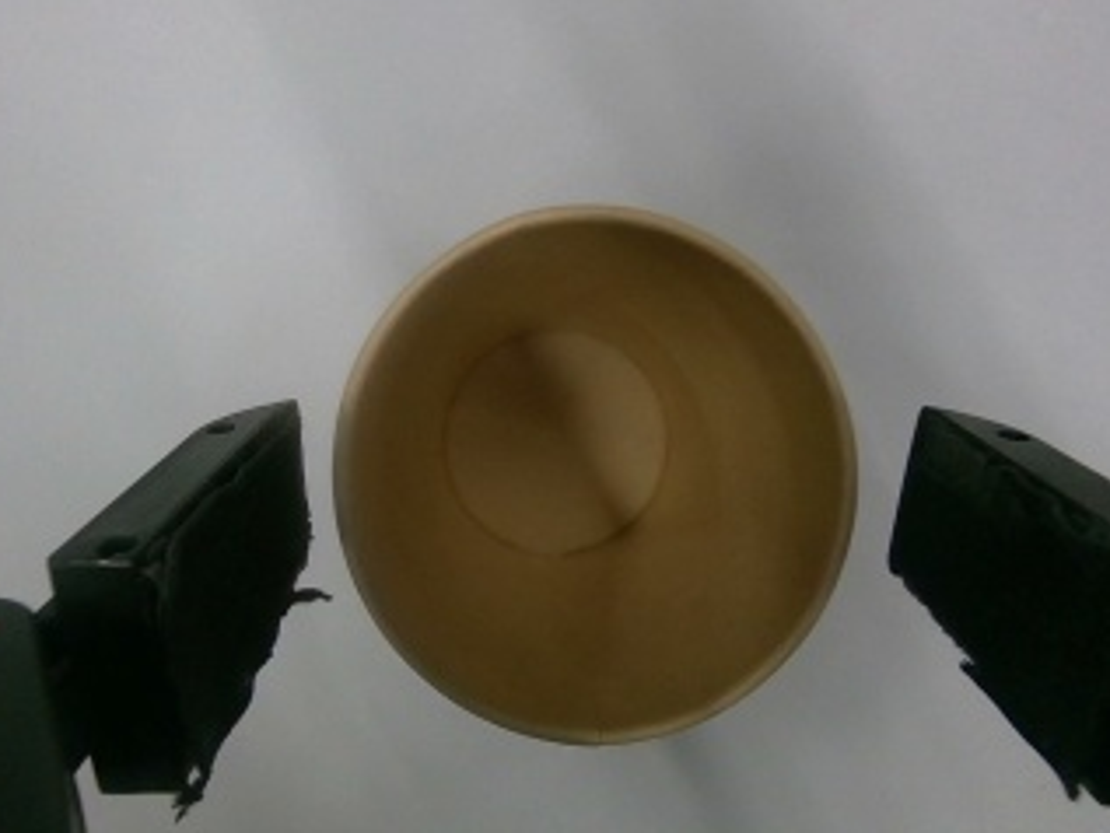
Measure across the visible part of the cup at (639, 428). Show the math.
Actual size ≈ 7.3 cm
Opposite edges: (408, 660), (780, 289)
Apparent size = √((780 - 408)² + (660 - 289)²) = 525 px
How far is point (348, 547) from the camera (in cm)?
8.4
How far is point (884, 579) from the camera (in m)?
0.188
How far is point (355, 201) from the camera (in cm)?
18.3
